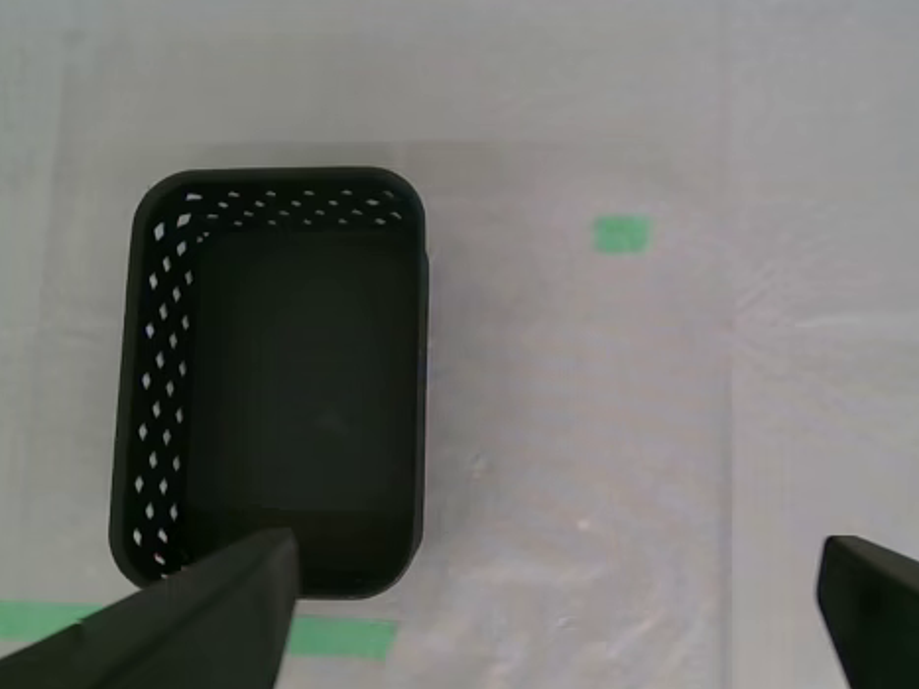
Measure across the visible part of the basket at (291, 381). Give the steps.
Real span: about 14.0 cm
Edges: (120, 378), (423, 385)
Span in the image = sqrt((423 - 120)^2 + (385 - 378)^2) = 303 px
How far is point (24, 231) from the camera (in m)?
0.415
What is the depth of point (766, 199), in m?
0.390
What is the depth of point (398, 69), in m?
0.411
